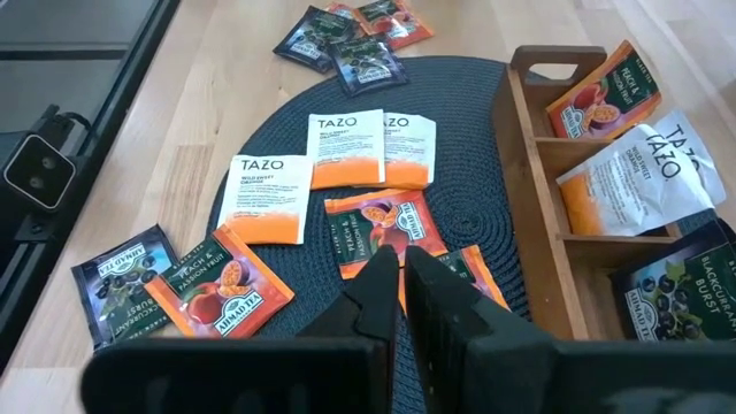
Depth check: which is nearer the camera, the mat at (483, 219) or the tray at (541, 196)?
tray
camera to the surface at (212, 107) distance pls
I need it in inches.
13.8
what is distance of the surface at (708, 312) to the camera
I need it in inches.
7.2
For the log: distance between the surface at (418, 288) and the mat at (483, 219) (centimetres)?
20.6
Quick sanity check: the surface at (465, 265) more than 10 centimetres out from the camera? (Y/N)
Y
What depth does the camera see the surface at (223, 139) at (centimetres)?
32.7
